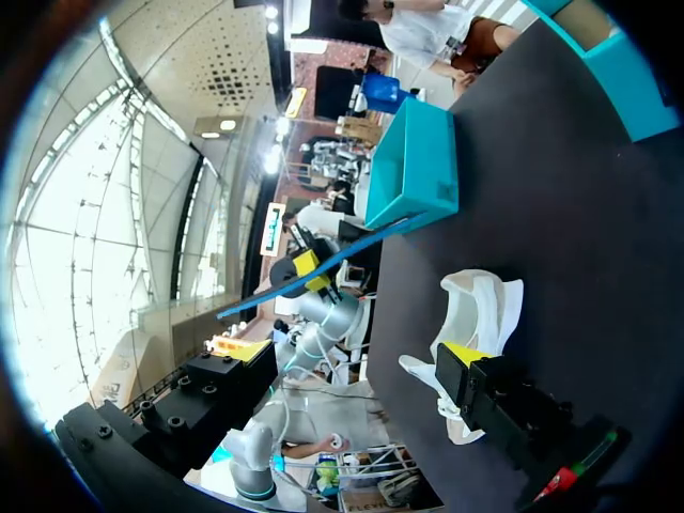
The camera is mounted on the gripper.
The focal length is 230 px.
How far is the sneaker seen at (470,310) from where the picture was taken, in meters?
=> 0.296
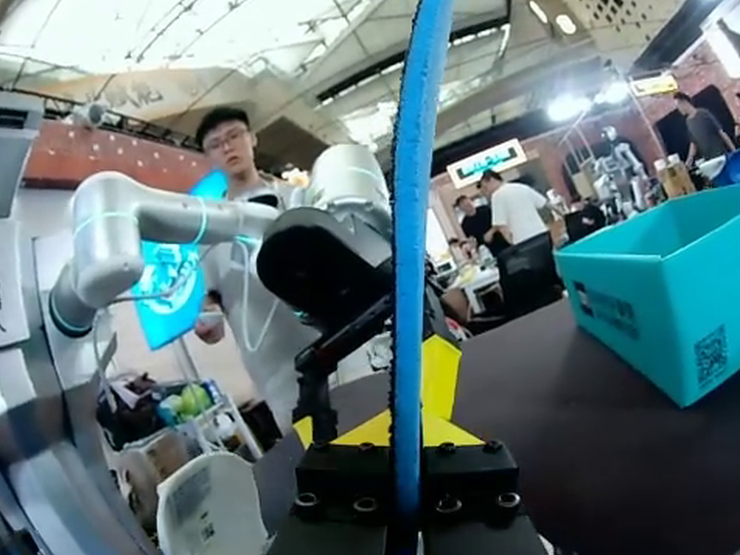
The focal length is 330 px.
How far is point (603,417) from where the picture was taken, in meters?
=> 0.238
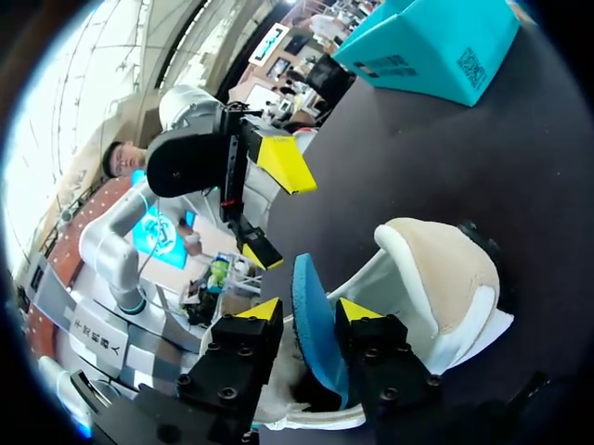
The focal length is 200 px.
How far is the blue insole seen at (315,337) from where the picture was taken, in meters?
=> 0.079
